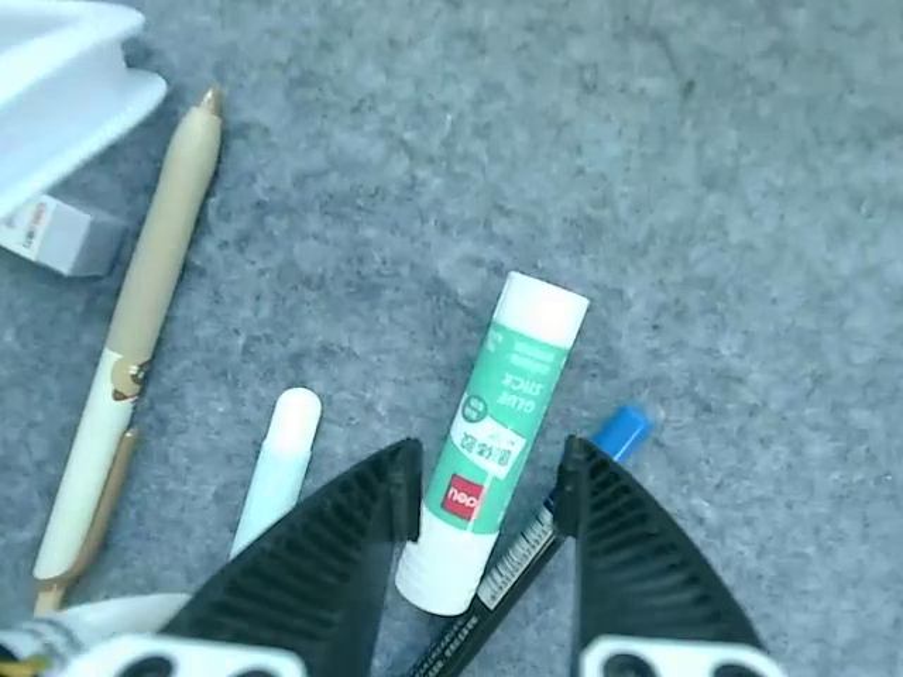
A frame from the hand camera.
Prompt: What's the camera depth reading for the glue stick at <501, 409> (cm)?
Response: 14.3

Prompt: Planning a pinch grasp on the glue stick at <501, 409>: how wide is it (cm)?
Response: 1.9

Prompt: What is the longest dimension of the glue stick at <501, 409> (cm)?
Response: 8.1

